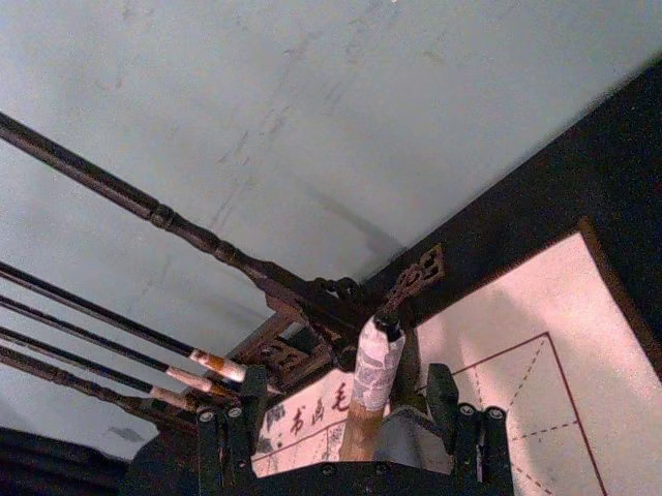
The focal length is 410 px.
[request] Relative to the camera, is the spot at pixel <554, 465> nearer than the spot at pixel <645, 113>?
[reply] yes
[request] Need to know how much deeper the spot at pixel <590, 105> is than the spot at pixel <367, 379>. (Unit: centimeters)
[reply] The spot at pixel <590, 105> is farther by 15cm.
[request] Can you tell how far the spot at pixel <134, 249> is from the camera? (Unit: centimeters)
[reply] Roughly 43cm.
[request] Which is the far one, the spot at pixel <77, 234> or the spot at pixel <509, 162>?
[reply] The farther one is the spot at pixel <77, 234>.
